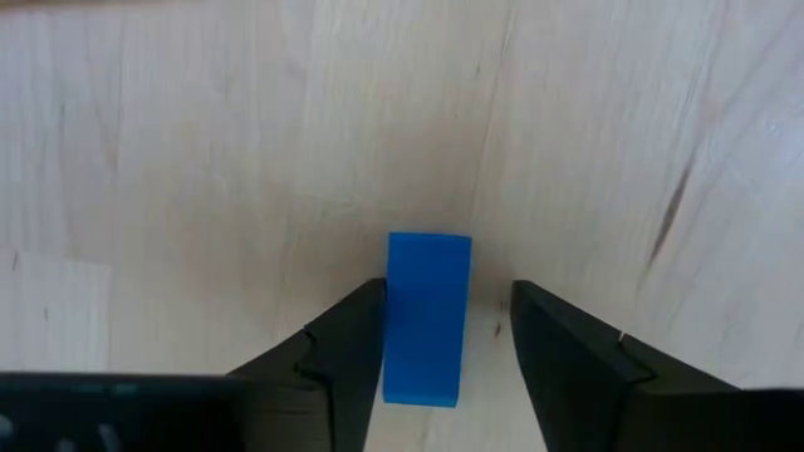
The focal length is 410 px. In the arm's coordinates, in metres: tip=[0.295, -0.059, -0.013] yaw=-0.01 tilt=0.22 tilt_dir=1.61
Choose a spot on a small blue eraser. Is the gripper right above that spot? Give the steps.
Small blue eraser: at (427, 313)
Where the gripper would land: (443, 301)
Error right in the picture ≈ -0.004 m
Error up in the picture ≈ 0.003 m
Picture right, in the arm's axes = (cos(yaw), sin(yaw)) = (cos(-0.01), sin(-0.01)) = (1.000, -0.010)
Picture up, in the arm's axes = (-sin(yaw), cos(yaw)) = (0.010, 1.000)
Move = error right × picture right + error up × picture up = -0.004 × (1.000, -0.010) + 0.003 × (0.010, 1.000) = (-0.004, 0.003) m
Target = tip + move = (0.295, -0.059) + (-0.004, 0.003) = (0.291, -0.056) m
Length of the move = √((-0.004)² + 0.003²) = 0.005 m
Lined up (within 0.02 m)? 0.005 < 0.02, so yes
